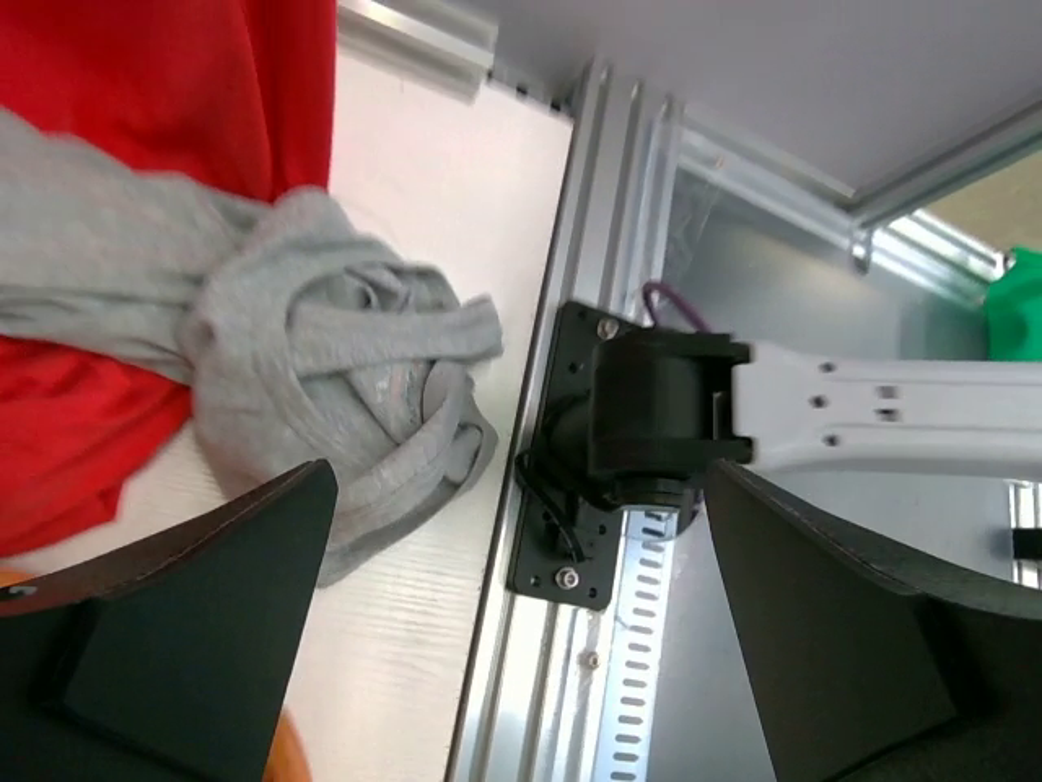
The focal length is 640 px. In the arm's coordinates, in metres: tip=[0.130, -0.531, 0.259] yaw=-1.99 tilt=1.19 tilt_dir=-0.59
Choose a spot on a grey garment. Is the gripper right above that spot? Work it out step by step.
Grey garment: pixel (316, 346)
Going straight down, the gripper lands at: (387, 526)
Gap right in the picture ~ -0.038 m
Gap up in the picture ~ 0.086 m
Picture right, in the arm's axes = (cos(yaw), sin(yaw)) = (cos(-1.99), sin(-1.99)) = (-0.407, -0.913)
Picture up, in the arm's axes = (-sin(yaw), cos(yaw)) = (0.913, -0.407)
Move = gap right * picture right + gap up * picture up = -0.038 * (-0.407, -0.913) + 0.086 * (0.913, -0.407) = (0.094, 0.000) m
New position = tip + move = (0.130, -0.531) + (0.094, 0.000) = (0.224, -0.531) m
Distance to move = sqrt(0.094**2 + 0.000**2) = 0.094 m
Lined up (within 0.02 m)? 0.094 >= 0.02, so no
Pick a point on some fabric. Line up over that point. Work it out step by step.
Fabric: pixel (212, 90)
Going straight down, the gripper lands at: (387, 526)
Gap right in the picture ~ -0.096 m
Gap up in the picture ~ 0.190 m
Picture right, in the arm's axes = (cos(yaw), sin(yaw)) = (cos(-1.99), sin(-1.99)) = (-0.407, -0.913)
Picture up, in the arm's axes = (-sin(yaw), cos(yaw)) = (0.913, -0.407)
Move = gap right * picture right + gap up * picture up = -0.096 * (-0.407, -0.913) + 0.190 * (0.913, -0.407) = (0.213, 0.010) m
New position = tip + move = (0.130, -0.531) + (0.213, 0.010) = (0.343, -0.521) m
Distance to move = sqrt(0.213**2 + 0.010**2) = 0.213 m
Lined up before moving (within 0.02 m)? 0.213 >= 0.02, so no
